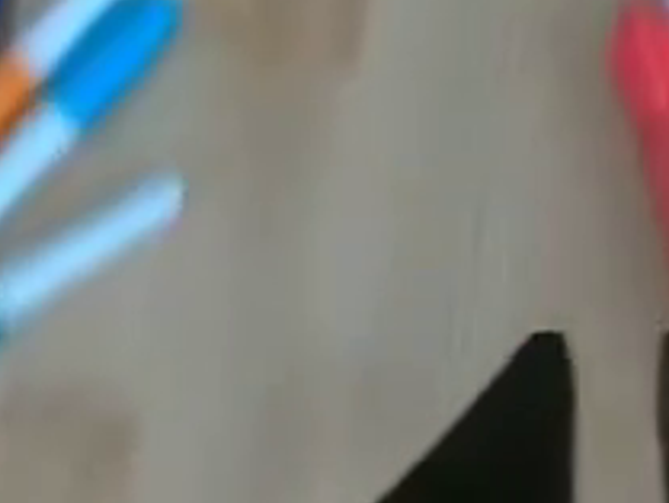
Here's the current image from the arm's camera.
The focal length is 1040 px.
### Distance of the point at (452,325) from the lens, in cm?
25.7 centimeters

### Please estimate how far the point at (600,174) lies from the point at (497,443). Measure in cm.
18.8 centimeters

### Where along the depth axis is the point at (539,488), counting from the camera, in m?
0.071 meters

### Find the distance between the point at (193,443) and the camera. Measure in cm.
26.4 centimeters

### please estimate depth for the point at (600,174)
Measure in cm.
25.5 centimeters

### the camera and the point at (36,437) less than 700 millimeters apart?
yes

